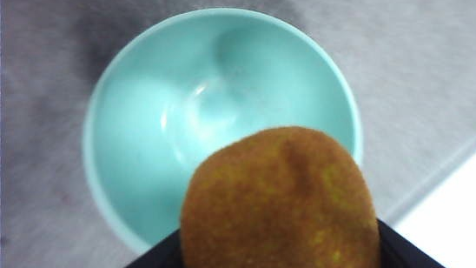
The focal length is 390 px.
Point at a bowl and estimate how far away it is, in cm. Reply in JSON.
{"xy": [211, 77], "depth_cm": 22.0}
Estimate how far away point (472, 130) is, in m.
0.250
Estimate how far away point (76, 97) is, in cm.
21.5
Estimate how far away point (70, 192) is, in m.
0.225
